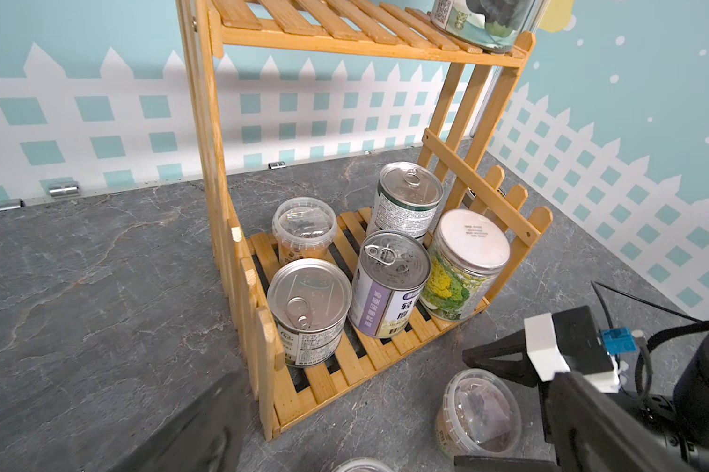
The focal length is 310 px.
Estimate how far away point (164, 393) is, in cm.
27.3
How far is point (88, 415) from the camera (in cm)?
25.1
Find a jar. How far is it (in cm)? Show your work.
Position in the image: (470, 248)
Edges: (444, 319), (482, 215)
Apparent size = √((482 − 444)² + (319 − 215)²) = 111 px
Physical size ≈ 12.5 cm
Depth = focal length × physical size ÷ apparent size = 310 × 12.5 ÷ 111 = 34.9 cm
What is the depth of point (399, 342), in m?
0.35
